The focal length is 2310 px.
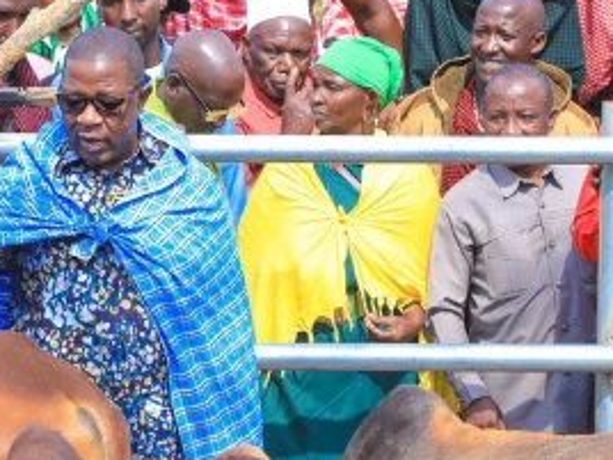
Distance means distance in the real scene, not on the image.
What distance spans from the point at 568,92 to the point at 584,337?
3.80 feet

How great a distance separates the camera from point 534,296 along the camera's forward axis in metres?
7.17

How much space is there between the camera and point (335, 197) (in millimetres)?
7331

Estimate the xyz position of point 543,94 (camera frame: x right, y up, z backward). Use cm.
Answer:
(74, 42, -737)

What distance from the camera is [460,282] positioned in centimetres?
715

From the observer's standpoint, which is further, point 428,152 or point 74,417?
point 428,152

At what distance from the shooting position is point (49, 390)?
18.8 feet

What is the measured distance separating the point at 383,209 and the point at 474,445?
178cm

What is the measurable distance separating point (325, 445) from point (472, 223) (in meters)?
0.83

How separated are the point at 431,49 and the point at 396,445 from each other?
3243mm

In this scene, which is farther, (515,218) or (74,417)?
(515,218)

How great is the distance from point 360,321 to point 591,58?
6.51ft

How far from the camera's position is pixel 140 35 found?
8.49 m

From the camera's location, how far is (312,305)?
7208 millimetres

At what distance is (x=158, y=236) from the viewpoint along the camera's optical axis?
6244 millimetres

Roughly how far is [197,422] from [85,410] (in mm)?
648

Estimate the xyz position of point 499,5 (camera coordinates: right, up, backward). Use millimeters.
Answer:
(648, 753, -7915)

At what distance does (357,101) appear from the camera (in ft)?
25.7

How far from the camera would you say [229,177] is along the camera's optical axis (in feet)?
23.9

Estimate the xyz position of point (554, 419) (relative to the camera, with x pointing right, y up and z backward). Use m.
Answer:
(0.75, -0.58, -7.08)
